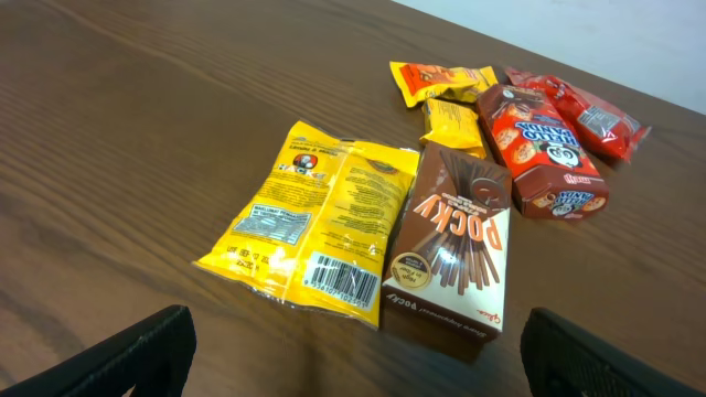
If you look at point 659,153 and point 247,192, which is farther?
point 659,153

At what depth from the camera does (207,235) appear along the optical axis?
9.58 inches

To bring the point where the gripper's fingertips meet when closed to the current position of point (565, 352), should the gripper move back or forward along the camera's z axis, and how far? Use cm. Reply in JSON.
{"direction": "back", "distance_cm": 1.9}

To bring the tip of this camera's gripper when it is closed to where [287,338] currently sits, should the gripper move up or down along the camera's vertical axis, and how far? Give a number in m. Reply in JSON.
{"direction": "down", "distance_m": 0.047}

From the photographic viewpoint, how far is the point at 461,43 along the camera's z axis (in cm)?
50.9

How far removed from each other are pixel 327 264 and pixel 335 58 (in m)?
0.294

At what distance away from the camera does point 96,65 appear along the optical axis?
13.43 inches

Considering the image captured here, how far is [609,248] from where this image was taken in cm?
29.8

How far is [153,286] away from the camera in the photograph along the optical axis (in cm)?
21.5

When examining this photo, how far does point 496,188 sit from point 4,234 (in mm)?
335

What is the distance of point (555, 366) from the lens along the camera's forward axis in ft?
0.264

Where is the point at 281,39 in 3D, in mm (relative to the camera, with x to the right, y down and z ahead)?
(-90, -195, 433)

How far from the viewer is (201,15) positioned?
0.436 meters

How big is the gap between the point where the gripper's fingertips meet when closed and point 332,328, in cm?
13.0

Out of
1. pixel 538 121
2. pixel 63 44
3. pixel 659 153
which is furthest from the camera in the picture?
pixel 659 153

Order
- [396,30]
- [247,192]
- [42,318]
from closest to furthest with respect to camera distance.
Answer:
[42,318] < [247,192] < [396,30]

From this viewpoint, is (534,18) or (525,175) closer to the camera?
(525,175)

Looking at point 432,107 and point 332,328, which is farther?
point 432,107

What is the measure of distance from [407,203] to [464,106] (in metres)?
0.185

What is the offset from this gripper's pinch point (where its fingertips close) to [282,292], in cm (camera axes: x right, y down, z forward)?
(-4.1, 2.0, 11.1)

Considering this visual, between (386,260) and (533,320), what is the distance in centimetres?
14.2

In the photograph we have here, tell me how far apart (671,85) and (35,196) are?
2.415 ft

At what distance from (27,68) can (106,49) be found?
0.225ft

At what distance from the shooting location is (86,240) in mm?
227

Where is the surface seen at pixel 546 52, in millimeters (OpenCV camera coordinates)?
(290, -224, 540)

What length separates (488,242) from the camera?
24.3cm

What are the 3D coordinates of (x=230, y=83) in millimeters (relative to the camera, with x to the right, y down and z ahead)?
(-126, -117, 358)
